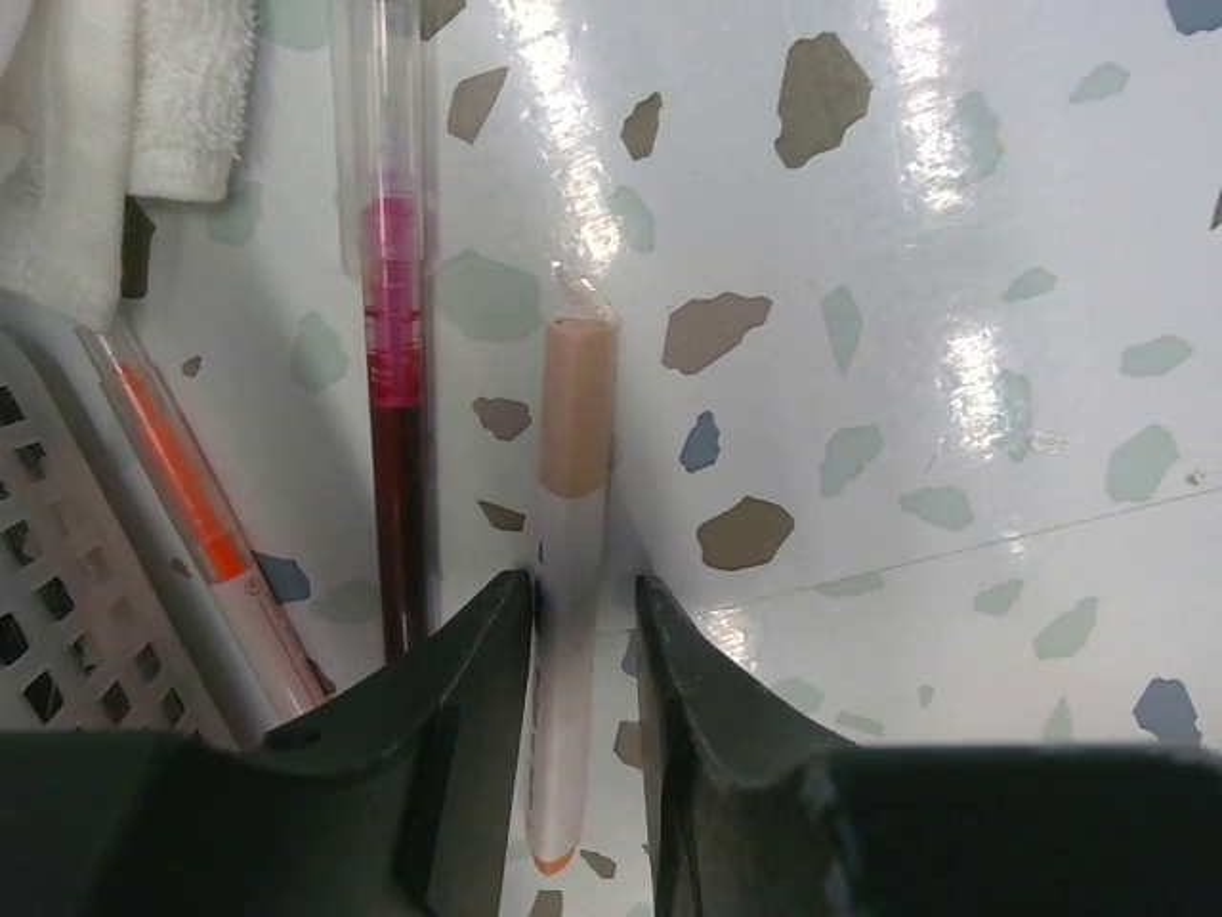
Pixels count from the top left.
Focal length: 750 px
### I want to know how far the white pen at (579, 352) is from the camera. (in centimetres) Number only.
12.7

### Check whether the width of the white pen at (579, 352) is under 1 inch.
yes

